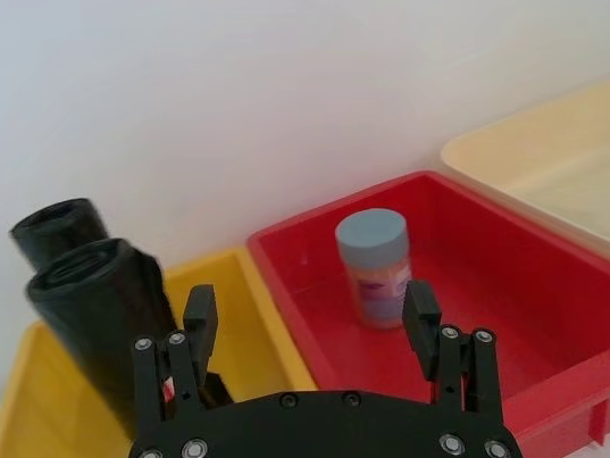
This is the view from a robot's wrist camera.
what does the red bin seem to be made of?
plastic
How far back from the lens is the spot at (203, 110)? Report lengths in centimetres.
35.6 centimetres
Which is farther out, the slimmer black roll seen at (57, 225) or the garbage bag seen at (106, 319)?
The slimmer black roll
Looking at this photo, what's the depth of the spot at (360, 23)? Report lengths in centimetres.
38.0 centimetres
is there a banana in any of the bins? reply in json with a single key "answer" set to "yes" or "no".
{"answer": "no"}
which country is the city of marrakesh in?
morocco
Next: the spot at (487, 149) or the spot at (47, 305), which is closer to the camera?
The spot at (47, 305)
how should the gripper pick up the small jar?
grip it gently around the sides
